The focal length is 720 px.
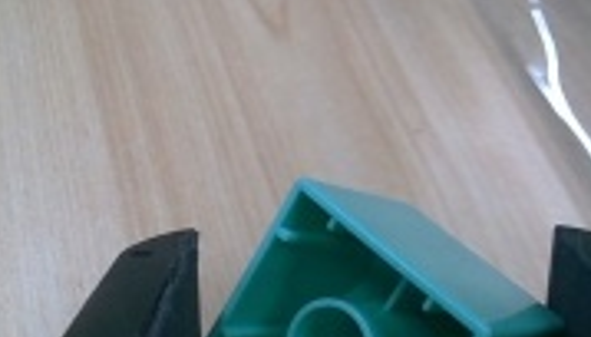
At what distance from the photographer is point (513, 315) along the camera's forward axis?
78 mm

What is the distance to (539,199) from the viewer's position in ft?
0.443

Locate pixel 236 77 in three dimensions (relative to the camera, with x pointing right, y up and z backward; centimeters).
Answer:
(-1.2, 1.9, -15.5)

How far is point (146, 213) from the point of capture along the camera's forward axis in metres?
0.135

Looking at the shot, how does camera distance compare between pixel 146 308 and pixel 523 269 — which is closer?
pixel 146 308

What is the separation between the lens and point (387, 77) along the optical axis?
155mm

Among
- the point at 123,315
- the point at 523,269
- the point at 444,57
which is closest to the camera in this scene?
the point at 123,315

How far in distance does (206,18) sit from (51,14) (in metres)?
0.035

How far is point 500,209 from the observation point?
0.440 feet

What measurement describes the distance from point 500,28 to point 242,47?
0.189 ft

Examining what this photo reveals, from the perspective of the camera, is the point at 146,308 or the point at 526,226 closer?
the point at 146,308

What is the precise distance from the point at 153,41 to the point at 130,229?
4.9 cm

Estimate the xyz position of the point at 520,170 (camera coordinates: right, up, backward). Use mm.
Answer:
(44, 0, -139)

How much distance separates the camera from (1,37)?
0.164 metres

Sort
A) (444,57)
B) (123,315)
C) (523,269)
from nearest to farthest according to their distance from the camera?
(123,315), (523,269), (444,57)

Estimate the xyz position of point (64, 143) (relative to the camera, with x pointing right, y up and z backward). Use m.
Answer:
(-0.046, 0.005, -0.146)

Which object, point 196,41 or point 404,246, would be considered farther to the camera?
point 196,41

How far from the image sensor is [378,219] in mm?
84

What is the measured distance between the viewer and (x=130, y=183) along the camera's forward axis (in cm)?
13.9

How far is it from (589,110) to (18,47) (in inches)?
4.84

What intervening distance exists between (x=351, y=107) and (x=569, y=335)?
0.247 ft

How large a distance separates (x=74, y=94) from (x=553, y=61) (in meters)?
0.102

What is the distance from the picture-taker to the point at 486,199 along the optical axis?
135mm
